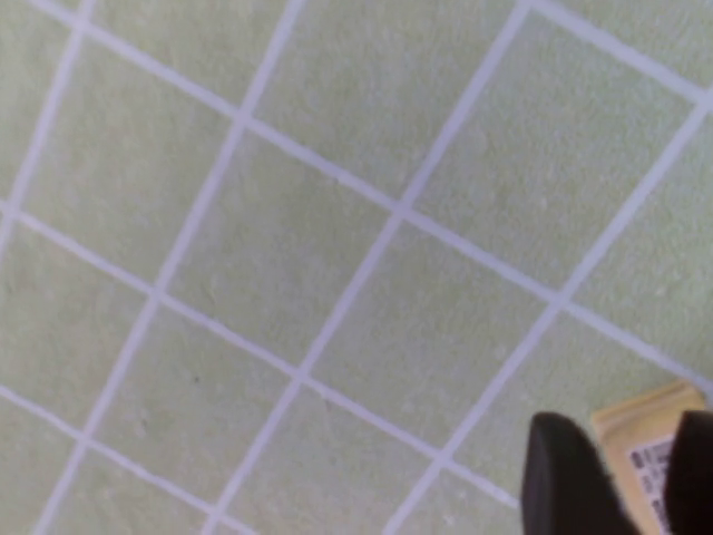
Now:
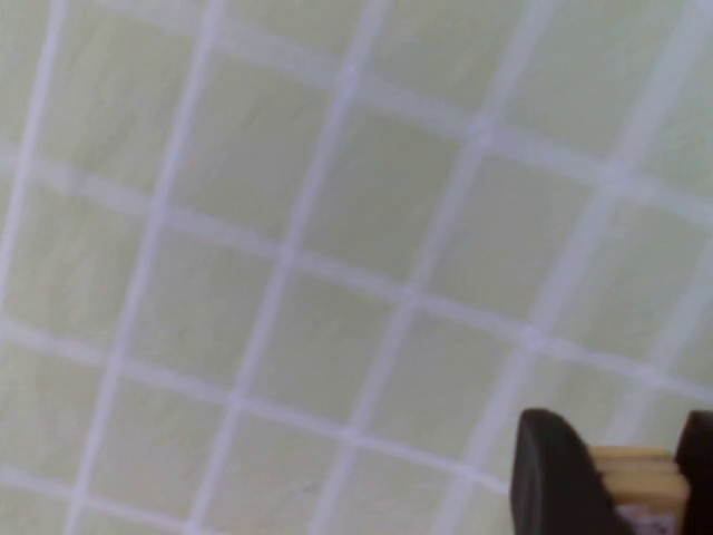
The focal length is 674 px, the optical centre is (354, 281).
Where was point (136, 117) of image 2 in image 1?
out of view
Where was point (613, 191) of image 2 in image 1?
out of view
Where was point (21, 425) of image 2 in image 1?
[235, 269]
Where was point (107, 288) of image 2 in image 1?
[413, 97]
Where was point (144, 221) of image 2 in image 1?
[505, 0]
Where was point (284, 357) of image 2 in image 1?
[638, 258]
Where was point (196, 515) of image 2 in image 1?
[431, 445]
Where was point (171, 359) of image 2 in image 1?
[468, 224]
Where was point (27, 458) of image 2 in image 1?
[229, 316]
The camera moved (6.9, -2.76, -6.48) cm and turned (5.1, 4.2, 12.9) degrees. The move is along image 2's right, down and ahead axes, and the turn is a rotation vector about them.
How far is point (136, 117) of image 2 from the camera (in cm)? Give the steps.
In image 1: out of view, so can't triangulate
Depth by eye ≈ 19.1 cm
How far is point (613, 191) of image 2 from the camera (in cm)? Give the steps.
In image 1: out of view, so can't triangulate
Depth by eye ≈ 19.3 cm
